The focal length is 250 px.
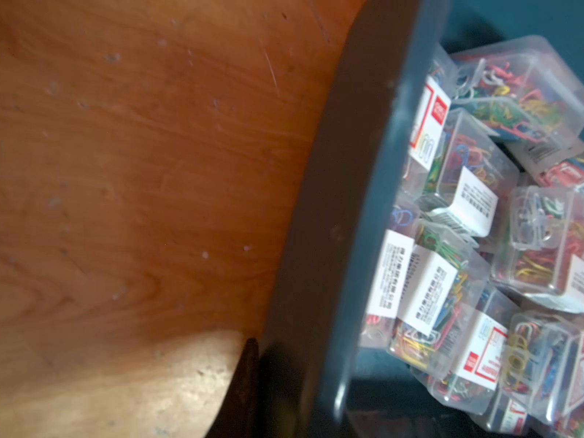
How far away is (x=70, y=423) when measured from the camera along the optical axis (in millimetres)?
88

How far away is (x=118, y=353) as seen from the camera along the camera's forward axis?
0.302 ft

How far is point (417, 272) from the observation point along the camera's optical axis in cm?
12.4

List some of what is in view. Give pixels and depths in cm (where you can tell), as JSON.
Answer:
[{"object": "storage box", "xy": [360, 189]}, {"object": "paper clips", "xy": [448, 245], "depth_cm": 13.3}]

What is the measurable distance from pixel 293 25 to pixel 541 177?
0.161 m

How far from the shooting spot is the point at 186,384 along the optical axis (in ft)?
0.342

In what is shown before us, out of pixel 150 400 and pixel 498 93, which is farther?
pixel 498 93

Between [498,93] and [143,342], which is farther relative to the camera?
[498,93]

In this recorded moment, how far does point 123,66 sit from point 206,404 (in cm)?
13.1

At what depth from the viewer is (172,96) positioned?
92mm

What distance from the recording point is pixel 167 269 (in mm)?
97

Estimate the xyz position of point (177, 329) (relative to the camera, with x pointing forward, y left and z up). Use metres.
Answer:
(0.101, 0.047, -0.042)

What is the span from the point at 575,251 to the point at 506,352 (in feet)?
0.222

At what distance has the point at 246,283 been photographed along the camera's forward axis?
11.2 centimetres

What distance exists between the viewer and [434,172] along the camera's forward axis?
12.7 cm

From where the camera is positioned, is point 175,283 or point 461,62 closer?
point 175,283

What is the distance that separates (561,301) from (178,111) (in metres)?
0.204

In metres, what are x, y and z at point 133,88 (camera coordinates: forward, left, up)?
(0.086, 0.058, 0.044)
